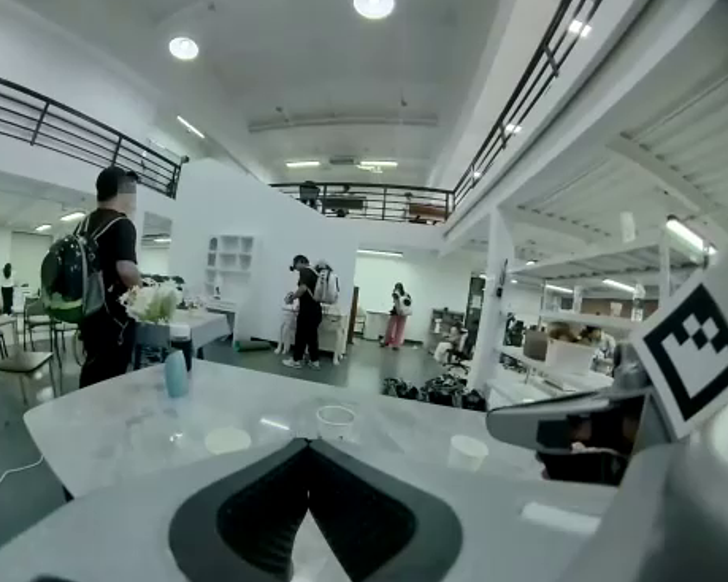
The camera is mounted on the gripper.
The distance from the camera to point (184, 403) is 0.44 m.
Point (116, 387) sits 0.39 m from the camera.
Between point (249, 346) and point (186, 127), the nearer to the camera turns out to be point (249, 346).
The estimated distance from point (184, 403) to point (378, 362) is 3.73 m.
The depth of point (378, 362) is 3.99 m.
